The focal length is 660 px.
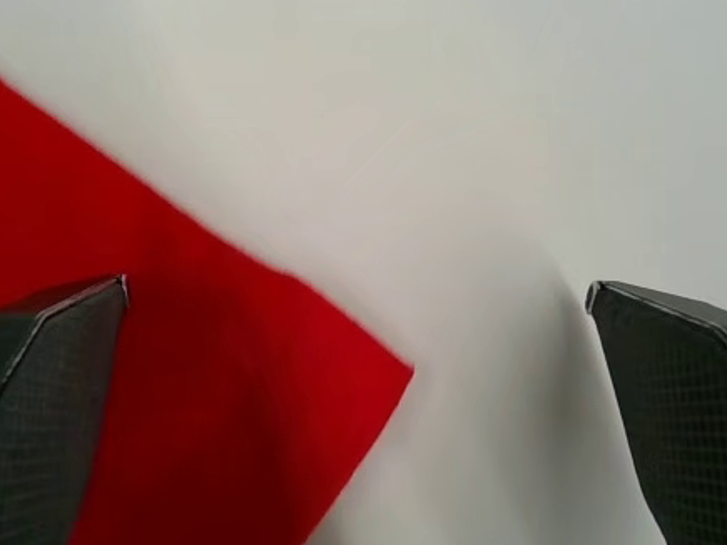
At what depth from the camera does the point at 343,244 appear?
0.366 ft

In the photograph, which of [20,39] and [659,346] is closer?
[659,346]

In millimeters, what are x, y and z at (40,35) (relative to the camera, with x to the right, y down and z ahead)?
(-60, -44, 118)

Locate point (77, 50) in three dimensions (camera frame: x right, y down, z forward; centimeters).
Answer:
(-5.3, -4.1, 11.8)

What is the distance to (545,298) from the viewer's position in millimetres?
115

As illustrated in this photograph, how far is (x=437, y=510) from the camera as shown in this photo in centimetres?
10.1

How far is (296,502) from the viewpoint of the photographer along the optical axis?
0.10 m

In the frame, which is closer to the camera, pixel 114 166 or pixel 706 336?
pixel 706 336

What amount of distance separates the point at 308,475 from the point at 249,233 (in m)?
0.04

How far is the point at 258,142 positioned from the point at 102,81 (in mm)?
31

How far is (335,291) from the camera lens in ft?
0.35

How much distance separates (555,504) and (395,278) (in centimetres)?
4.3

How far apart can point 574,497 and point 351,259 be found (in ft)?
0.17

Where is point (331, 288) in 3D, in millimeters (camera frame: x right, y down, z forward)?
(-5, 3, 108)

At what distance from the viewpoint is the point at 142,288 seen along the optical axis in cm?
10.2

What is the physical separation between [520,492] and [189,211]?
7.0 centimetres

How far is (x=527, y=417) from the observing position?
0.11 metres

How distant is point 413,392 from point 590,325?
34 mm

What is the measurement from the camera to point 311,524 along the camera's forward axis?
9.6 centimetres

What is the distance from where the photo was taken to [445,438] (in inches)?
4.09
